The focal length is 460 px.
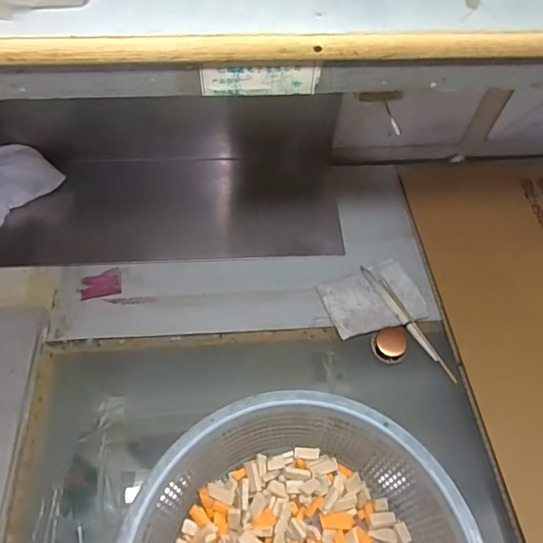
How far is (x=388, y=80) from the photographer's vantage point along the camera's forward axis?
0.789 feet

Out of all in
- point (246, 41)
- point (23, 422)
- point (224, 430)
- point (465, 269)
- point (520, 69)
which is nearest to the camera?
point (246, 41)

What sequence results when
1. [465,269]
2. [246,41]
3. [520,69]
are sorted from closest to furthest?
[246,41] < [520,69] < [465,269]

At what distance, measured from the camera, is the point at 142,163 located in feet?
1.994

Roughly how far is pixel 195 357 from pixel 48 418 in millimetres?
149

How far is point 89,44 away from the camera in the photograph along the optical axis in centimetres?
20.4

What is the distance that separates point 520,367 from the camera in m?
0.491

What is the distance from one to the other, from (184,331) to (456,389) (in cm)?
29.6

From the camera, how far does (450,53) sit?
0.224 metres

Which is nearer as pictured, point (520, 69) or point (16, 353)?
point (520, 69)

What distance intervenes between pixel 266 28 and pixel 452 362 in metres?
0.409

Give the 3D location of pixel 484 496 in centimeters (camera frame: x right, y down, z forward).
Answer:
(19.8, 20.9, 43.6)

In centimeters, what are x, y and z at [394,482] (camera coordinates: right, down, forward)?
(11.0, 18.7, 41.8)

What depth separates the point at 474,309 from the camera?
523mm

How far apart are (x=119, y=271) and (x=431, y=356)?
0.364 meters

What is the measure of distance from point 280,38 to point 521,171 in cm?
51.2

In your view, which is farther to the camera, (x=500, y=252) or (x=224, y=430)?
(x=500, y=252)

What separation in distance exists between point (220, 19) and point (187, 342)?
359 millimetres

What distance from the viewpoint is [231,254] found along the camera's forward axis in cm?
58.0

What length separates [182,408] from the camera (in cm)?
47.9

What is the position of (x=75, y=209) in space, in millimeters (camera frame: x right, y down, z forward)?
(-259, -83, 609)

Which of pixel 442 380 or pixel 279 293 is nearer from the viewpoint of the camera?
pixel 442 380

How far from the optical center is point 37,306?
0.510 metres
